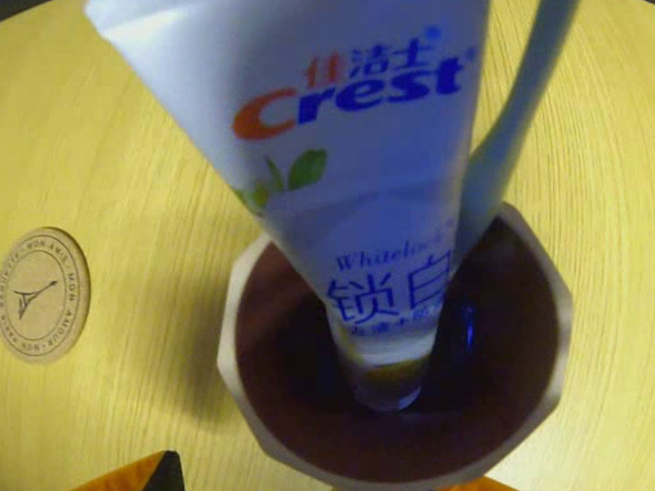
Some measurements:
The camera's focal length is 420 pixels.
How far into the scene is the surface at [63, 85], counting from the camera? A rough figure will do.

The estimated depth of the surface at [63, 85] from the camera is 0.25 m.

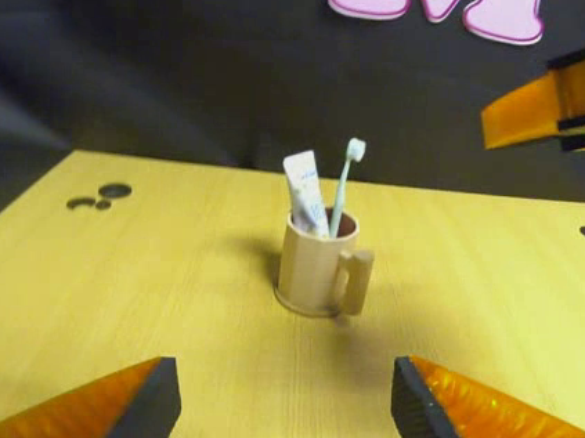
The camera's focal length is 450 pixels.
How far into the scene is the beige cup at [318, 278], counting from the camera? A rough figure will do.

The estimated depth of the beige cup at [318, 278] from the camera is 0.46 m.

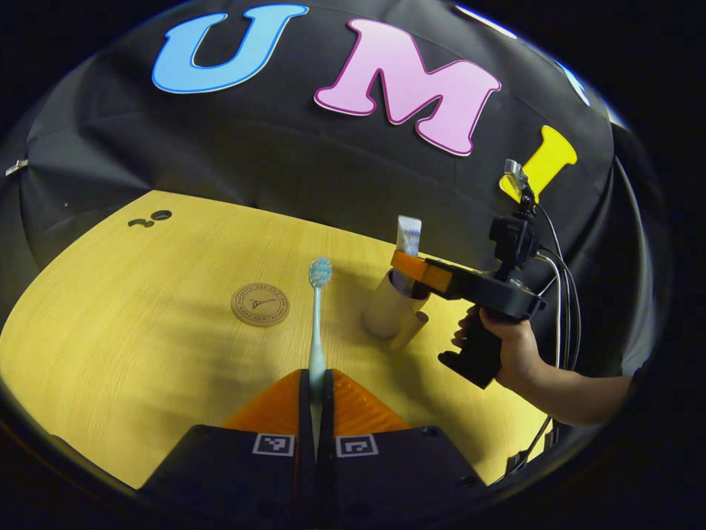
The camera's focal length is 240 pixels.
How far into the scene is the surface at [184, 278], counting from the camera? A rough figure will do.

The estimated depth of the surface at [184, 278] from the camera is 0.31 m.

